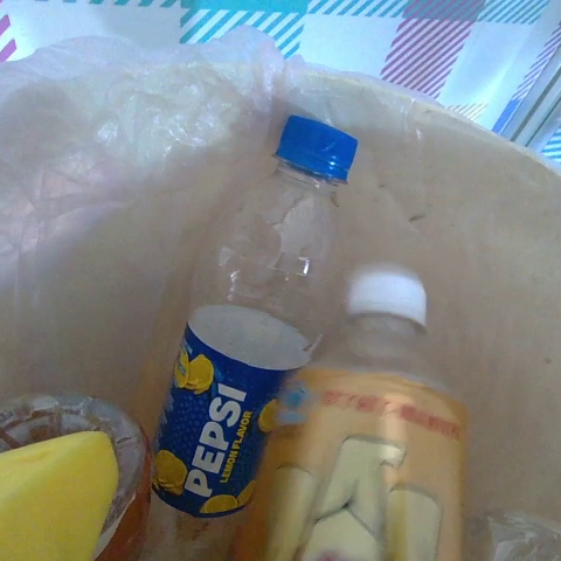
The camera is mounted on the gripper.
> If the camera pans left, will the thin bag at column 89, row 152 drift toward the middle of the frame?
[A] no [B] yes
B
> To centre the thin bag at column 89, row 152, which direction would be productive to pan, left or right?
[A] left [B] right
A
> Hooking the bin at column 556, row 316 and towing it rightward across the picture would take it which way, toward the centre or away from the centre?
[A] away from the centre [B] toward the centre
A
